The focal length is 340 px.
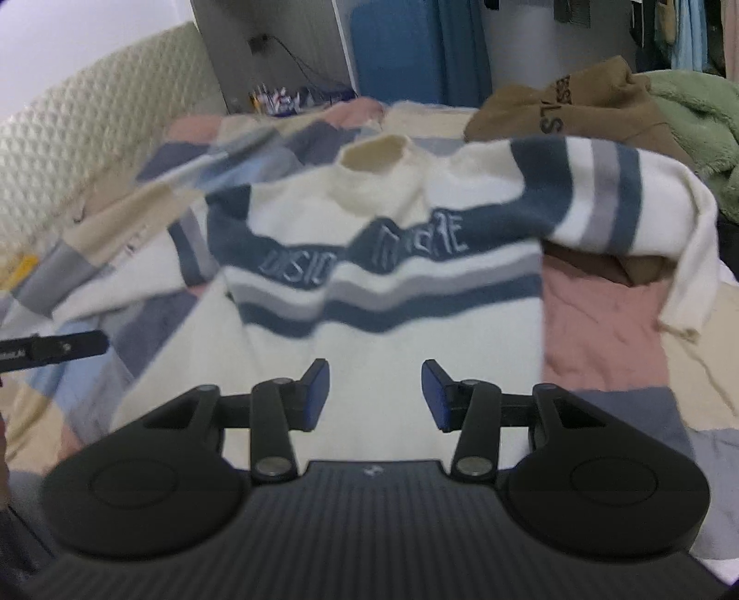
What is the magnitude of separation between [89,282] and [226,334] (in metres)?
0.420

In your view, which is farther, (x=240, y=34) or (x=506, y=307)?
(x=240, y=34)

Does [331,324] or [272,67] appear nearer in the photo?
[331,324]

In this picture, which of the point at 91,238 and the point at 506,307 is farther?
the point at 91,238

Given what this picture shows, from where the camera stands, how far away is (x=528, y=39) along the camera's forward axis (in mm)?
1648

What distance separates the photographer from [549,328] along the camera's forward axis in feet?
1.027

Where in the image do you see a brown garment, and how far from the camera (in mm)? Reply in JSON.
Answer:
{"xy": [578, 106], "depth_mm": 414}

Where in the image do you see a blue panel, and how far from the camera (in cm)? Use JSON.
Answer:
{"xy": [397, 51], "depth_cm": 128.8}

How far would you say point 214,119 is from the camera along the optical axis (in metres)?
0.888

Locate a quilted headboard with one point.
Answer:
[93,116]

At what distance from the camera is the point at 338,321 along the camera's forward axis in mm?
350

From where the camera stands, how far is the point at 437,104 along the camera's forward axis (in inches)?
55.18

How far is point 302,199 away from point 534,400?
1.856ft

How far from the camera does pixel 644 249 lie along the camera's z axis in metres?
0.308

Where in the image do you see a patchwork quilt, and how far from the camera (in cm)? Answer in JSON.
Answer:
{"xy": [605, 318], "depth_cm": 31.8}

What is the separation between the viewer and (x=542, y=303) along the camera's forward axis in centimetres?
31.4

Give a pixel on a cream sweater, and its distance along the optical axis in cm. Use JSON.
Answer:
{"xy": [370, 295], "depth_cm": 37.6}

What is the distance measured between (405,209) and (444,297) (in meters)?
0.174

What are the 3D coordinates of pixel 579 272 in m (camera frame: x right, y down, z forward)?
(0.255, -0.018, 0.372)

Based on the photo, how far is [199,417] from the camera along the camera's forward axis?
7.1cm

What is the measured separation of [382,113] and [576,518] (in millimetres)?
960

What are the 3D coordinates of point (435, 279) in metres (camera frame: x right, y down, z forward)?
(0.067, -0.008, 0.372)
